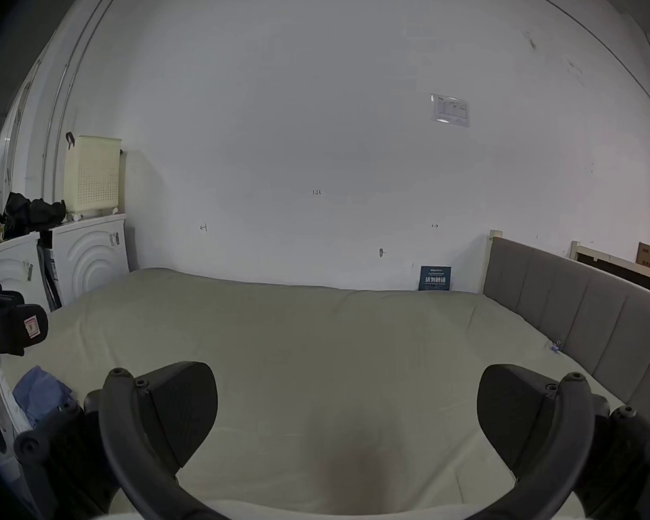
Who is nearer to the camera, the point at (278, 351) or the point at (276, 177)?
the point at (278, 351)
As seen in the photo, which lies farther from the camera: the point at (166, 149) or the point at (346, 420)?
the point at (166, 149)
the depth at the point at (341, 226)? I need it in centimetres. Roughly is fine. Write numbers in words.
one hundred fourteen centimetres
